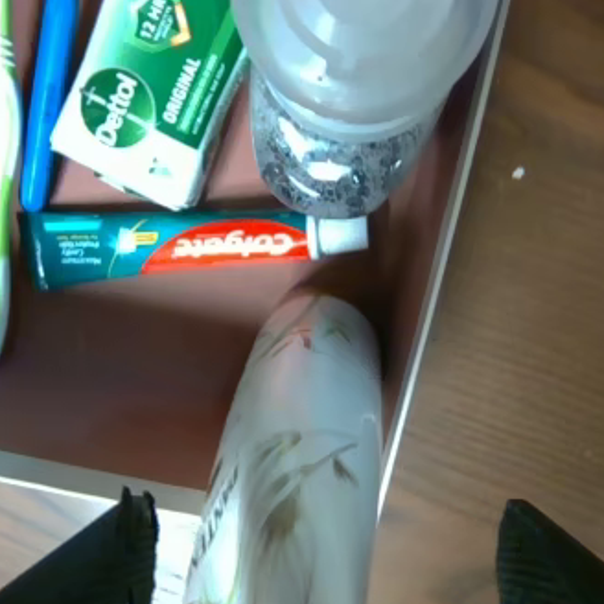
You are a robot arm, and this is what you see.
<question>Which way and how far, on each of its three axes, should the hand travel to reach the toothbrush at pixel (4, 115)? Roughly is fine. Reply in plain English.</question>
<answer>It needs 12 cm to the left, 5 cm up and 16 cm forward.</answer>
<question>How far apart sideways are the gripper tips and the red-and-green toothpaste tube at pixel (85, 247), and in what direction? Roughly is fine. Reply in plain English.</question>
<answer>Something like 10 cm to the left.</answer>
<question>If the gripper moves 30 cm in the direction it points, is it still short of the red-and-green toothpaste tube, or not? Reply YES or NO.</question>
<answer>NO</answer>
